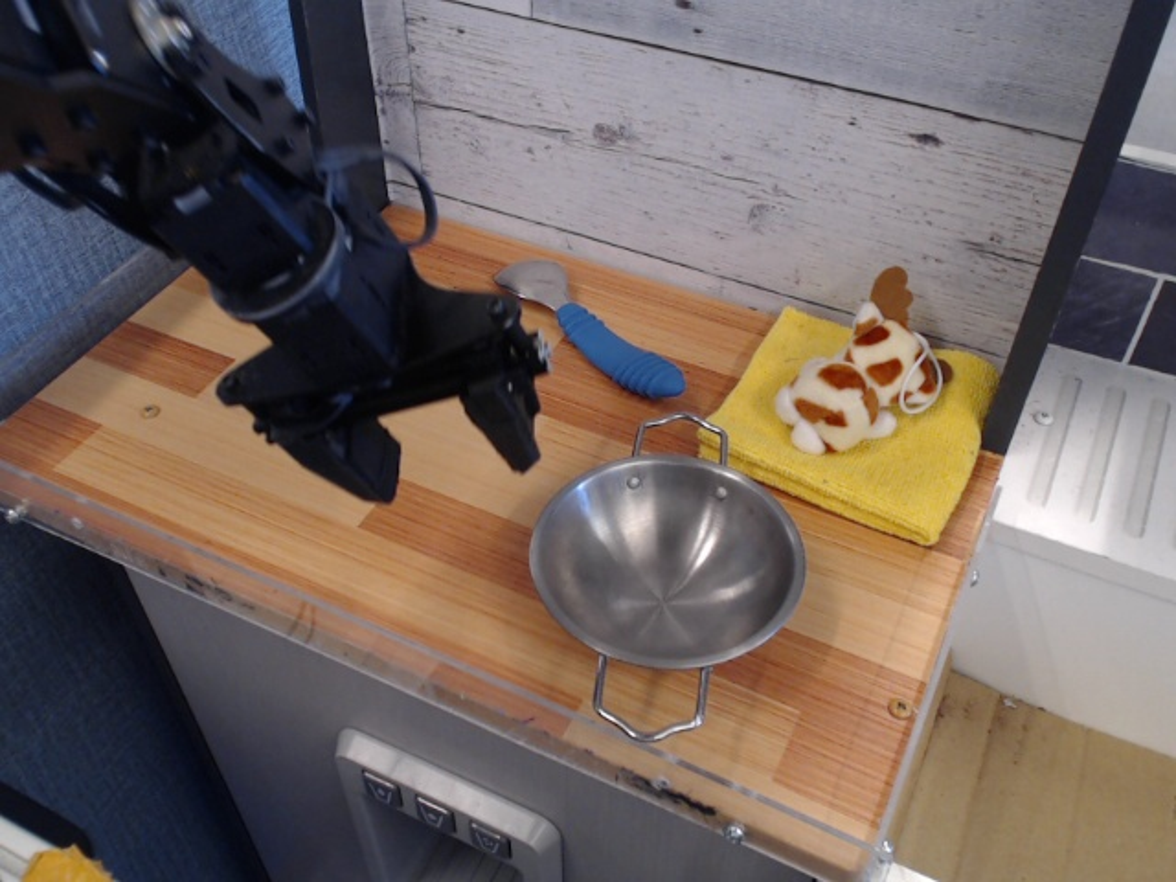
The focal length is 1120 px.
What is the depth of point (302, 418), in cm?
35.3
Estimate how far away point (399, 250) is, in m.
0.345
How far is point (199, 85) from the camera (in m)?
0.247
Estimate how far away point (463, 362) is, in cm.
34.2
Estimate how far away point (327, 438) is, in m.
0.357
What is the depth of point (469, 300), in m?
0.329
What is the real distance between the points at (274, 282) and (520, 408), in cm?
8.5
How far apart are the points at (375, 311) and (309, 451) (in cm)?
6.1
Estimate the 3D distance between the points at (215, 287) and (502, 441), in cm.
10.3
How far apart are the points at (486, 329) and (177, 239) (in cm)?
8.6
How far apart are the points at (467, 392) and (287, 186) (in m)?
0.081
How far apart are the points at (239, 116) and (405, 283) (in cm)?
9.2
